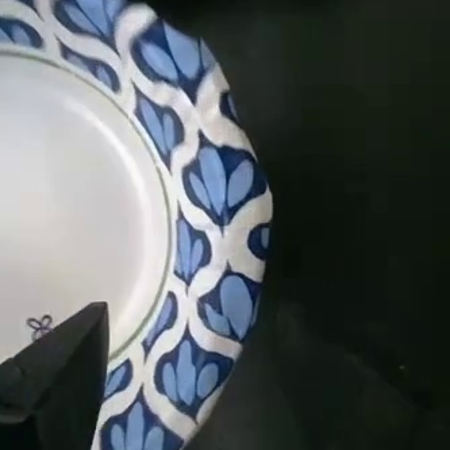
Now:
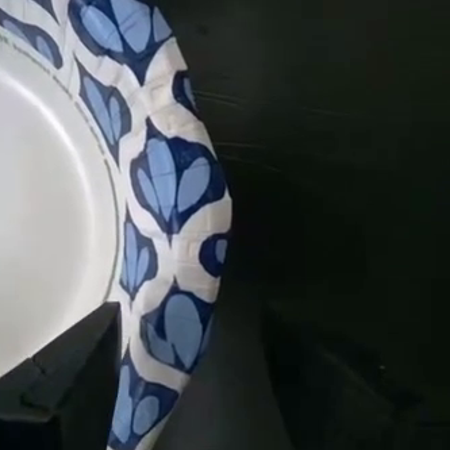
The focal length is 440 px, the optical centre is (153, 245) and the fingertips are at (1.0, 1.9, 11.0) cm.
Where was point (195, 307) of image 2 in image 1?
[245, 286]
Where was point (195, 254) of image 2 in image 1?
[244, 242]
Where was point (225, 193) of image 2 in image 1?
[266, 189]
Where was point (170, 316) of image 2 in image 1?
[225, 295]
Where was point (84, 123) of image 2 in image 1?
[137, 137]
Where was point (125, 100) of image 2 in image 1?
[179, 117]
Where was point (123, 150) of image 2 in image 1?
[175, 158]
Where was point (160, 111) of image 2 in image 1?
[210, 124]
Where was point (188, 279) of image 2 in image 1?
[239, 262]
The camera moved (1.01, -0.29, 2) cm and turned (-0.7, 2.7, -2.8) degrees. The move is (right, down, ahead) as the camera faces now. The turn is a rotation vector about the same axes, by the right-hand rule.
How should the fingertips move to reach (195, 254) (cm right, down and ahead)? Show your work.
Match in image 1: (244, 242)
Lens distortion: small
With the camera's turn undone = (244, 242) rotated by (0.7, -2.7, 2.8) degrees = (223, 241)
Shift in x = 223 - 195 = 28 px
Pixels from centre = 223 - 153 = 70 px
Depth = (focal length · move right - pixels from centre · move ahead) / shift = (440 · 1.01 - 70 · 2) / 28 = (444.4 - 140) / 28 = 304.4 / 28 = 10.9 cm
Right of the camera = (x - centre x) · depth / focal length = (195 - 153) · 10.9 / 440 = 1.0 cm
Down from the camera = (y - centre y) · depth / focal length = (254 - 245) · 10.9 / 440 = 0.2 cm
From the fingertips = (right, down, depth) - fingertips = (1.0, 0.2, 10.9) - (1.0, 1.9, 11.0) = (0.0, -1.7, -0.1) cm
Between the fingers? maybe
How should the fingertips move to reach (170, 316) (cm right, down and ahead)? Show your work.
Match in image 1: (225, 295)
Lens distortion: small
With the camera's turn undone = (225, 295) rotated by (0.7, -2.7, 2.8) degrees = (201, 292)
Shift in x = 201 - 170 = 31 px
Pixels from centre = 201 - 153 = 48 px
Depth = (focal length · move right - pixels from centre · move ahead) / shift = (440 · 1.01 - 48 · 2) / 31 = (444.4 - 96) / 31 = 348.4 / 31 = 11.2 cm
Right of the camera = (x - centre x) · depth / focal length = (170 - 153) · 11.2 / 440 = 0.4 cm
Down from the camera = (y - centre y) · depth / focal length = (316 - 245) · 11.2 / 440 = 1.8 cm
From the fingertips = (right, down, depth) - fingertips = (0.4, 1.8, 11.2) - (1.0, 1.9, 11.0) = (-0.6, -0.1, 0.2) cm
Between the fingers? yes
